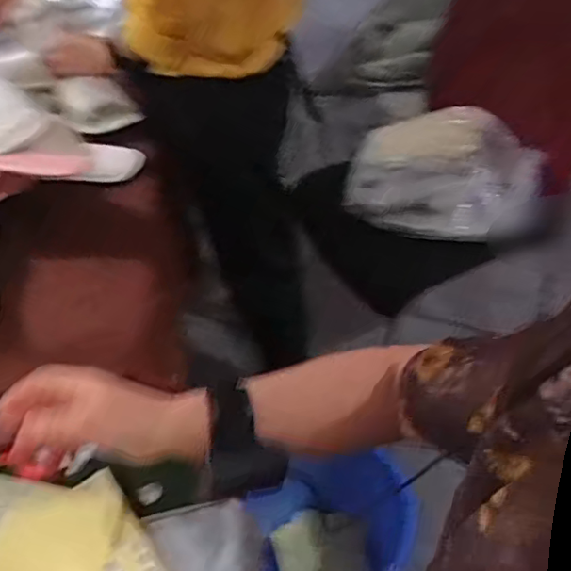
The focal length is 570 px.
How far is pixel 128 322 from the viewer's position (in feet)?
2.10

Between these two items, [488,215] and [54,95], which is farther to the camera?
[488,215]

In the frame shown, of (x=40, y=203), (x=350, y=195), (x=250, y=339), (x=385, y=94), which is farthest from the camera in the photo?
(x=385, y=94)

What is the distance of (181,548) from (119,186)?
47.7 centimetres

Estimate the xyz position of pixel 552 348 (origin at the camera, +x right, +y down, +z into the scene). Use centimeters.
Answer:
(16.6, 3.9, 35.5)

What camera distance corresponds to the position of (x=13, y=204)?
76.8 cm

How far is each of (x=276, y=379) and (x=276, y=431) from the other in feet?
0.14

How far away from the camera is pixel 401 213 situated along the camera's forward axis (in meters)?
1.15

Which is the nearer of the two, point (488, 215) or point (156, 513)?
point (156, 513)

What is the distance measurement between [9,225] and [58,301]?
0.768 feet

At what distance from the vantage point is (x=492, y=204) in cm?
112.6

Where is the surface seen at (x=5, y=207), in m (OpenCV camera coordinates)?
(-0.376, -0.104, 0.767)

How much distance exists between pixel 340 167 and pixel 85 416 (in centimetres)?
87.9

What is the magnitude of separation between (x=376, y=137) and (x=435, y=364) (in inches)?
36.67

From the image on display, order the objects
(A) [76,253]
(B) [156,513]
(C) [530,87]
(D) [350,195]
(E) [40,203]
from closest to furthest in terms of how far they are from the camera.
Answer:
1. (B) [156,513]
2. (E) [40,203]
3. (A) [76,253]
4. (C) [530,87]
5. (D) [350,195]

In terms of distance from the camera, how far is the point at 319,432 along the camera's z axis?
499 millimetres

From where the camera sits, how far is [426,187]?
113.5 centimetres

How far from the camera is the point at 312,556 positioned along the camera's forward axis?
112.2 cm

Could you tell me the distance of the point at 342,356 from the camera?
51.1 centimetres

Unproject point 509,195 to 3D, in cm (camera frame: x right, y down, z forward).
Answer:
(44.1, -17.7, 112.5)

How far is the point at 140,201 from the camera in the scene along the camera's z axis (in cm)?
82.1

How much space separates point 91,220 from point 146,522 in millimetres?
449

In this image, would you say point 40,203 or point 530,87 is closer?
point 40,203
